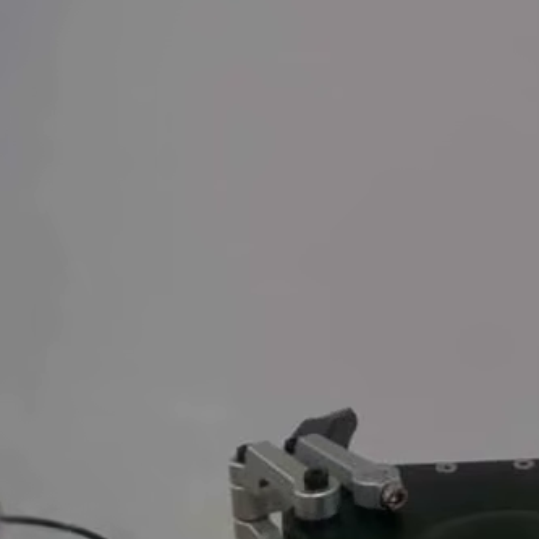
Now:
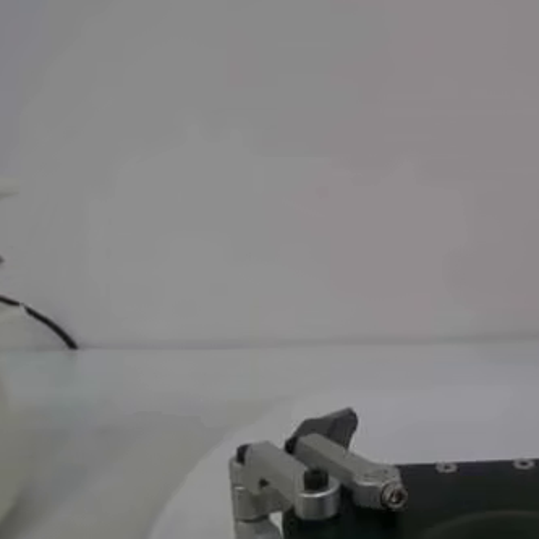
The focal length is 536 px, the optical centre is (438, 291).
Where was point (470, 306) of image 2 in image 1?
out of view
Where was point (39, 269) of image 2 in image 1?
[118, 496]
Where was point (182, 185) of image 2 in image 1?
[261, 429]
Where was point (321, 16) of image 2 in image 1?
[418, 266]
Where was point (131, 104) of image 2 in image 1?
[219, 344]
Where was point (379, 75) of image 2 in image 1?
[481, 330]
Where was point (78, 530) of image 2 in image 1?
out of view
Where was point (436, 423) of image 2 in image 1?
out of view
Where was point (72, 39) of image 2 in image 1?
[171, 279]
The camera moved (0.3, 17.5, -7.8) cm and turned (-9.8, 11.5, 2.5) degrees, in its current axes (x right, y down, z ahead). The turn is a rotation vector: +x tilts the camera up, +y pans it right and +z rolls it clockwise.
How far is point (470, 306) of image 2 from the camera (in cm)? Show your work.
Match in image 1: out of view, so can't triangulate
Estimated depth ≈ 61.2 cm
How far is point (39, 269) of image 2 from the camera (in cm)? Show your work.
Match in image 1: (118, 496)
Lens distortion: too large to triangulate
Estimated depth ≈ 61.8 cm
